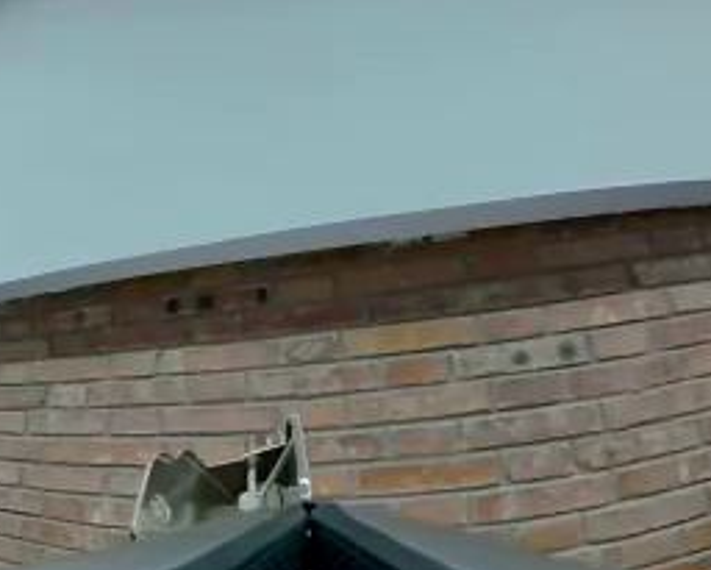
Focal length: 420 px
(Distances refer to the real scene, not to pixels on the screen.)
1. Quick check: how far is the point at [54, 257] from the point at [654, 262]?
120.3 centimeters
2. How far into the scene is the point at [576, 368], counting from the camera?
69.7 centimeters
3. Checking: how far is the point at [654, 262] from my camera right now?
74.3 centimeters
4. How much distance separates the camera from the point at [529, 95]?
74.1 centimeters
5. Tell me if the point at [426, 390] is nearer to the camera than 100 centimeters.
Yes
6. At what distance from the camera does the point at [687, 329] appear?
69.4 centimeters
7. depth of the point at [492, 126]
72.4 centimeters
